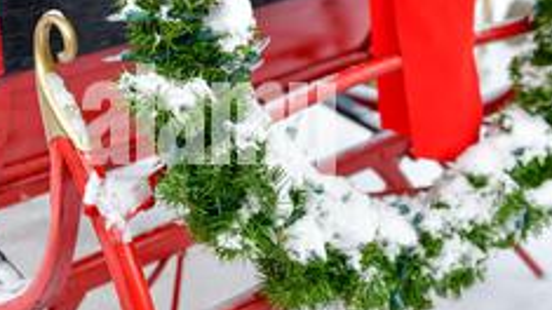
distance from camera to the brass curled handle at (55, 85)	1.8 m
